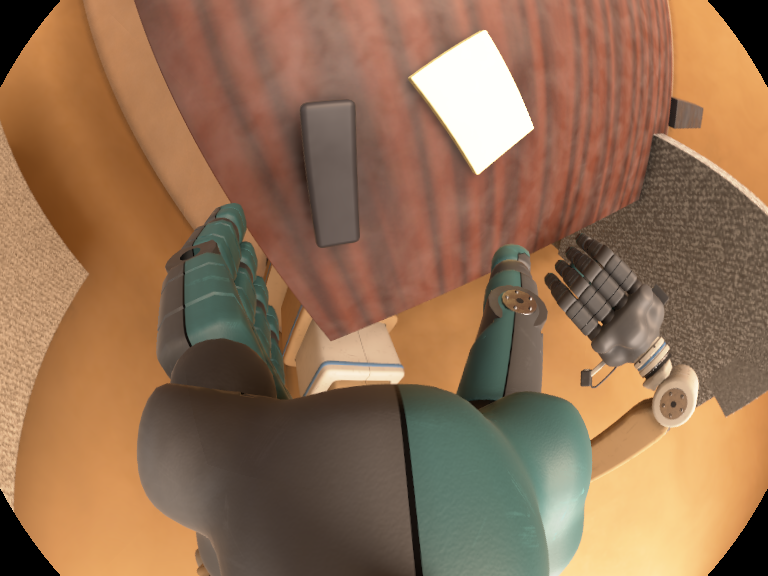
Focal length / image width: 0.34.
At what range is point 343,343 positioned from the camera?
703mm

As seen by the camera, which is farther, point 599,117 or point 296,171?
point 599,117

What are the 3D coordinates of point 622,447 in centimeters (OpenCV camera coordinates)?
(35.0, 23.4, 21.5)

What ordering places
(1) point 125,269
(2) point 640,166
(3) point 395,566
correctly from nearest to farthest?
1. (3) point 395,566
2. (2) point 640,166
3. (1) point 125,269

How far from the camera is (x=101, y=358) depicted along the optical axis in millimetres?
310

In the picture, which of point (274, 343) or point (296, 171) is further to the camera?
point (296, 171)

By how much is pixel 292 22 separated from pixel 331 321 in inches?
13.72

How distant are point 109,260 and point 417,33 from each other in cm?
79.7

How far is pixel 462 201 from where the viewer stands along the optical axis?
287 millimetres

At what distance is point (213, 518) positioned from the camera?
0.020 meters

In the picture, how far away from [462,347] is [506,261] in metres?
1.040

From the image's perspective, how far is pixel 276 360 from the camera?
15.2 cm

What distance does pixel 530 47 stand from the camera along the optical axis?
165 mm

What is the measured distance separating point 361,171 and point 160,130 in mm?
965

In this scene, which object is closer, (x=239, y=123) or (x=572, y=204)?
(x=239, y=123)

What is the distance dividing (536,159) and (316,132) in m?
0.275

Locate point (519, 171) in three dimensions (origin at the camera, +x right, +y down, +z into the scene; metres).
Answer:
(0.172, -0.148, 0.277)

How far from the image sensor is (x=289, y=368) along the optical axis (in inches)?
50.17

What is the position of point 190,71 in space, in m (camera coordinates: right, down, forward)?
(-0.156, -0.175, 0.116)

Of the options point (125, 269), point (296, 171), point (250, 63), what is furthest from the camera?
point (125, 269)

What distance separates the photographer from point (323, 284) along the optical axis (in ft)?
1.014

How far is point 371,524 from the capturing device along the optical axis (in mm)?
18

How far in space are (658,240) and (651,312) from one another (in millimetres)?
392
